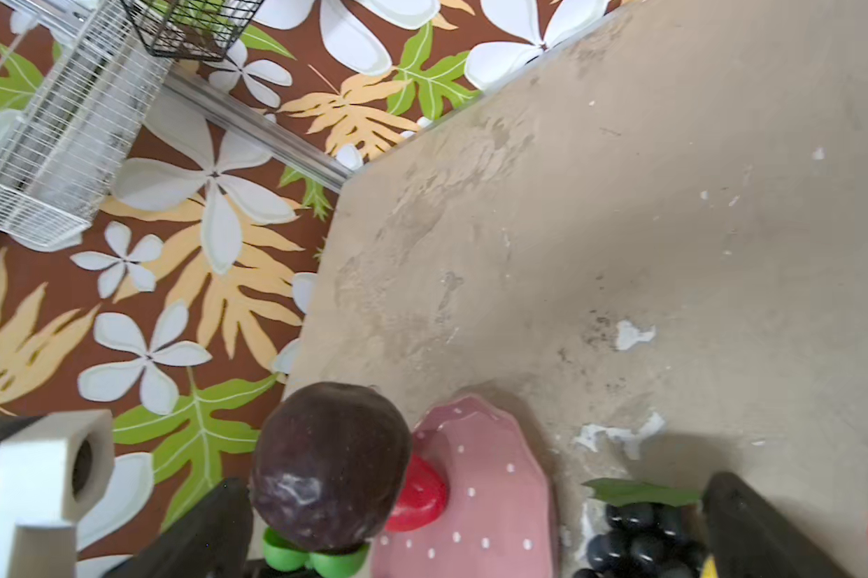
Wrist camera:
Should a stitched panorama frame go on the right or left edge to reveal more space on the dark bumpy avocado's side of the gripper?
left
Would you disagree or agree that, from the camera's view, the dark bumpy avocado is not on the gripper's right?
agree
